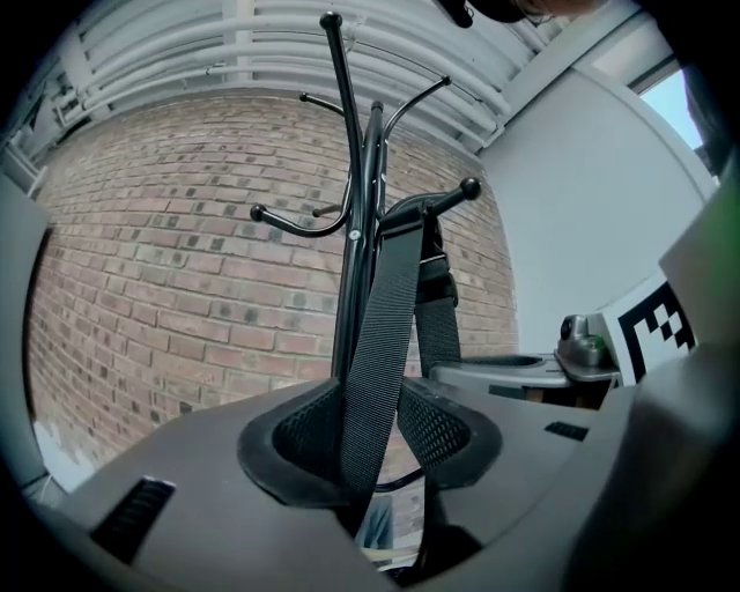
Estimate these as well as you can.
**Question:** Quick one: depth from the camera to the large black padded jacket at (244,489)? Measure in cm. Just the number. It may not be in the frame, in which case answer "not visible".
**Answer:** not visible

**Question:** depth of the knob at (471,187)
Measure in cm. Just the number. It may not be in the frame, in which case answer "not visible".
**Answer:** 12.2

